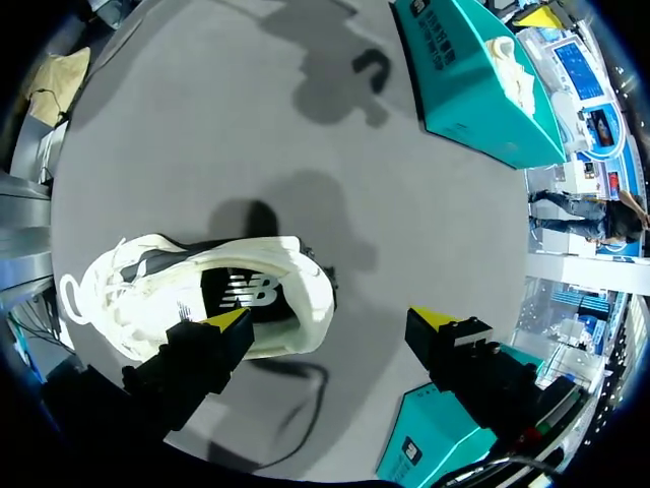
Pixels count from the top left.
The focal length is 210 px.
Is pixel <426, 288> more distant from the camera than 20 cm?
Yes.
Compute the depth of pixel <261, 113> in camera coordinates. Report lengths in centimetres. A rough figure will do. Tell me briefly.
Maybe 21 cm.
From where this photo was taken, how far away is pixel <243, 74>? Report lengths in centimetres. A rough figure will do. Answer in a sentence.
It's roughly 20 cm from the lens.
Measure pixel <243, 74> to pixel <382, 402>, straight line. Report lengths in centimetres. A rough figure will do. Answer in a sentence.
It's about 50 cm.
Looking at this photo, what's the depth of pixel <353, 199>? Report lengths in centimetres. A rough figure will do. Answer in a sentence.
I'd estimate 24 cm.
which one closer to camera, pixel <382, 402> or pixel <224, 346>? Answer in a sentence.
I'd say pixel <224, 346>.
